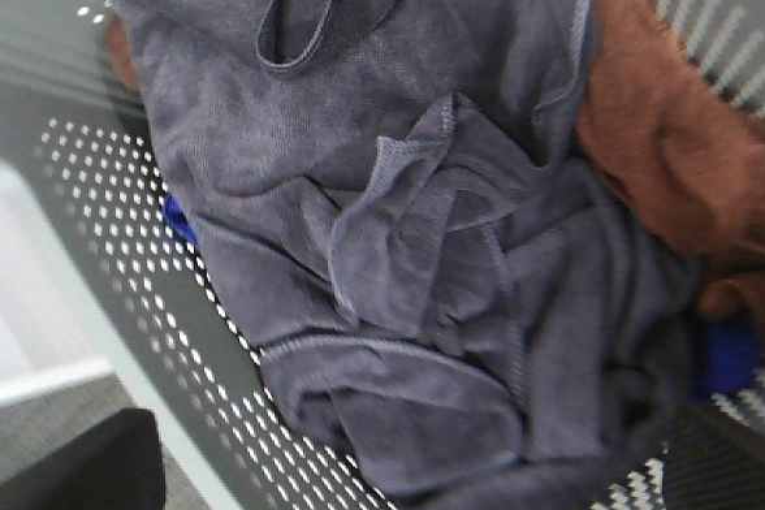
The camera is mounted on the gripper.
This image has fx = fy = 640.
Compared with the jaws, the grey basket located at (301,483) is off to the left.
Centering the tool tip on the towel located at (429,298) calls for a sideways translation of 1 cm to the right.
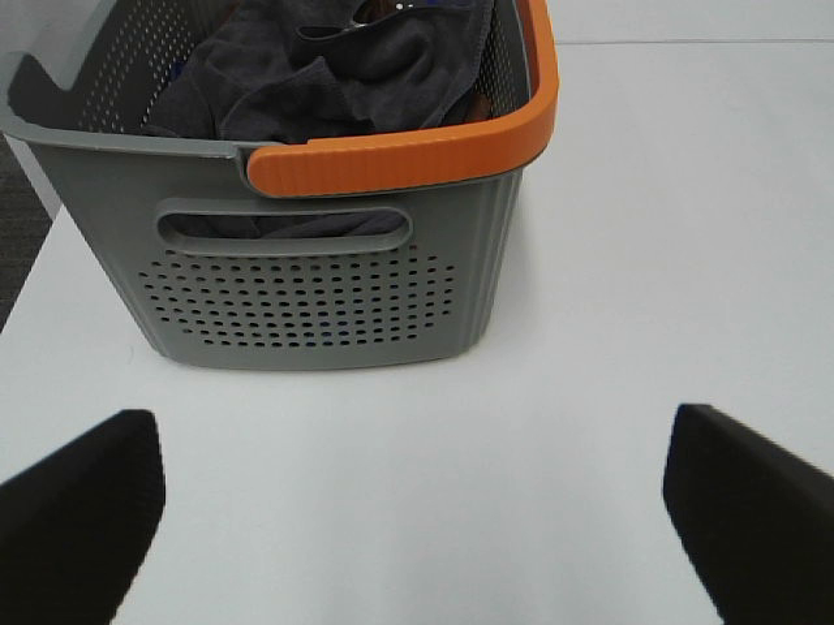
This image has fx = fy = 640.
Compared with the jaws, the towel located at (327,72) is off to the left.
